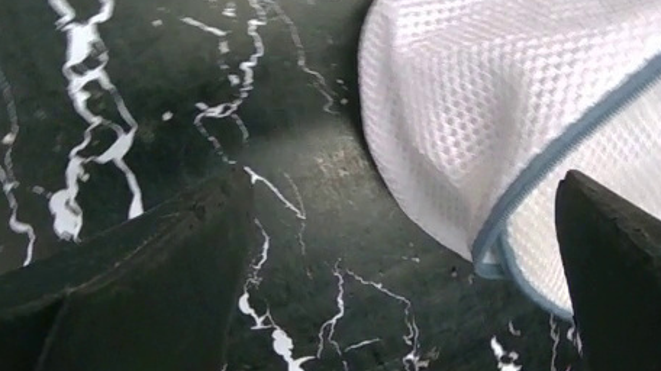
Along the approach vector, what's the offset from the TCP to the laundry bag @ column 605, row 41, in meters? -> 0.049 meters
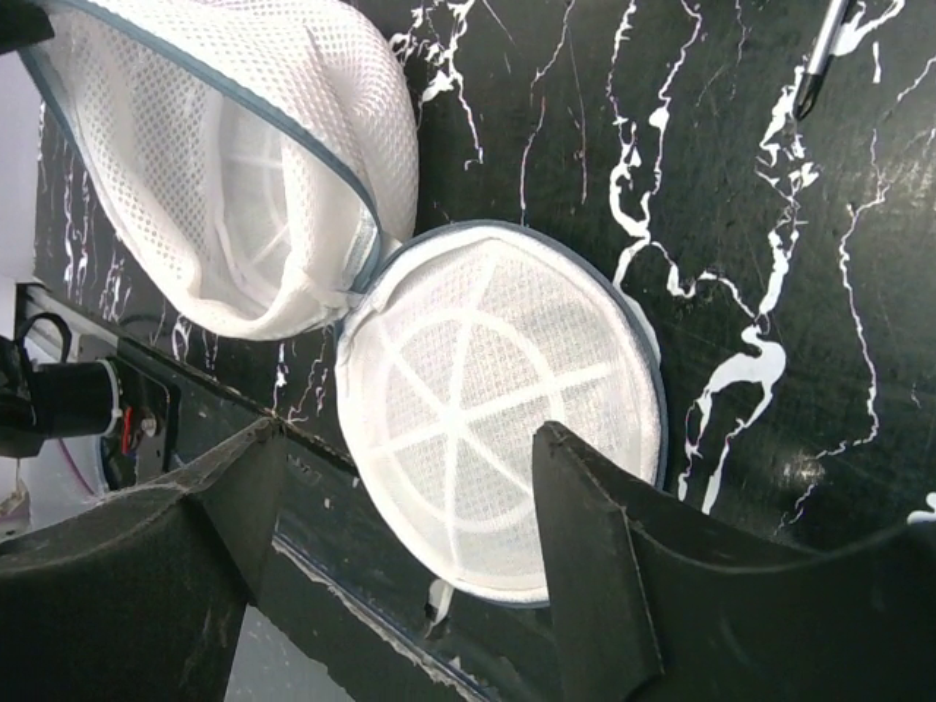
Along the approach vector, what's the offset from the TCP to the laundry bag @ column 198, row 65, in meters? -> 0.157 meters
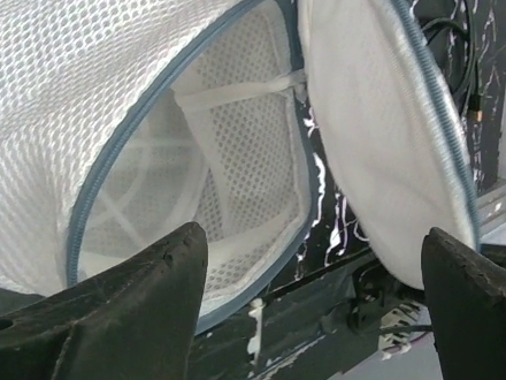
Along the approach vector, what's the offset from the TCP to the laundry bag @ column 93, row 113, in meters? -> 0.035 meters
